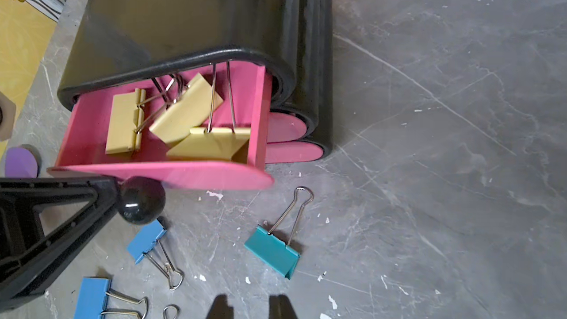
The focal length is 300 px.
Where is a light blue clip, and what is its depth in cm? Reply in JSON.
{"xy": [281, 257], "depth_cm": 28.6}
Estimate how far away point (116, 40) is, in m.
0.22
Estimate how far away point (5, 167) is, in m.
0.57
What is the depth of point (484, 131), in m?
0.26
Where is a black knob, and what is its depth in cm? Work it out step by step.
Pixel: (143, 191)
Opposite edges: (119, 197), (164, 204)
Size in the image = √((164 − 119)² + (204 − 197)²) = 46 px
Real size ≈ 3.0 cm
Depth = focal length × real size ÷ size in the image = 300 × 3.0 ÷ 46 = 19.6 cm
